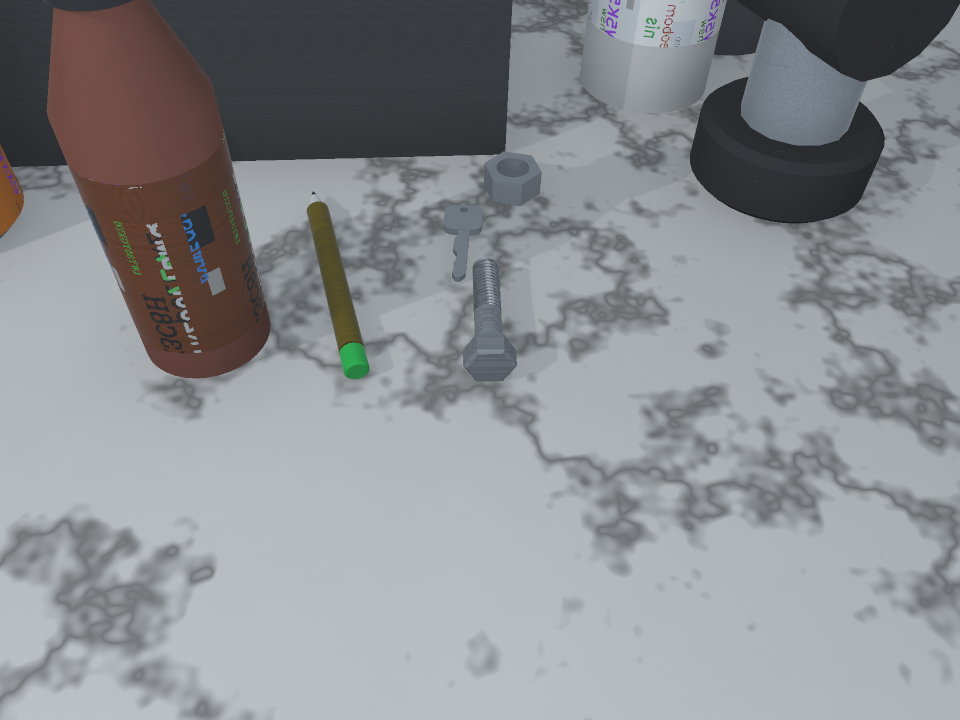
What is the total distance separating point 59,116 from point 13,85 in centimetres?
18.1

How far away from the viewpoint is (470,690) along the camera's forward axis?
0.250m

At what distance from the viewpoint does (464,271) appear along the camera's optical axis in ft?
1.227

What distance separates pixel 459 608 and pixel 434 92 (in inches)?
10.28

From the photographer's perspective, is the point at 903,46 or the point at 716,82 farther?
the point at 716,82

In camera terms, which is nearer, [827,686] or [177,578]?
[827,686]

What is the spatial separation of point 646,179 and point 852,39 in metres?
0.121

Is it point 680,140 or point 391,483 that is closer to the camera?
point 391,483

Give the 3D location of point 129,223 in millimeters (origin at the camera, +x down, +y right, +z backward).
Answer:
(-46, -117, -274)

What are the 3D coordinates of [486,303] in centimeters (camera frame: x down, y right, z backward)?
(-2.4, 0.3, -34.3)

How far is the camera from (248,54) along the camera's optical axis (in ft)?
1.284

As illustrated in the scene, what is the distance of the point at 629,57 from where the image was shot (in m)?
0.452

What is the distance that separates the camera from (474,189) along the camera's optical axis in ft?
1.382

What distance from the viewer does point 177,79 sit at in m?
0.254

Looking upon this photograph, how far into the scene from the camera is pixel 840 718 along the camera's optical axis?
247 mm

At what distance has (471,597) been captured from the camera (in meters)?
0.271

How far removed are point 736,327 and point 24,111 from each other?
0.358m
